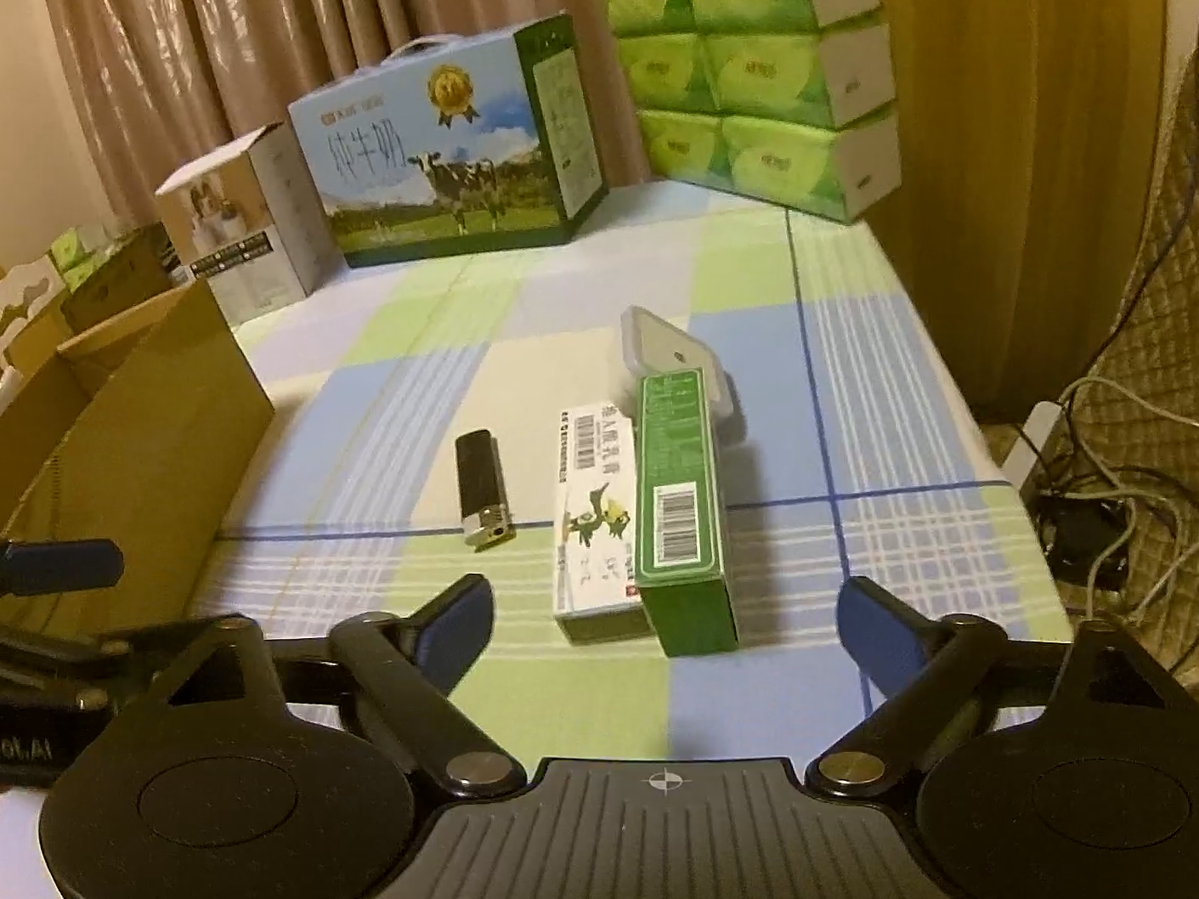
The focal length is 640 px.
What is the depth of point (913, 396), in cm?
33.9
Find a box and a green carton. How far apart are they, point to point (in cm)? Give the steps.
Box: at (460, 145), depth ≈ 50.9 cm
Green carton: at (682, 571), depth ≈ 21.5 cm
Offset across the image ≈ 35.9 cm
Depth offset = 50.9 - 21.5 = 29.4 cm
Distance = √(offset across the image² + depth offset²) = √(35.9² + 29.4²) = 46.4 cm
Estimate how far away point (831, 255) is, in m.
0.470
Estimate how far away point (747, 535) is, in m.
0.290
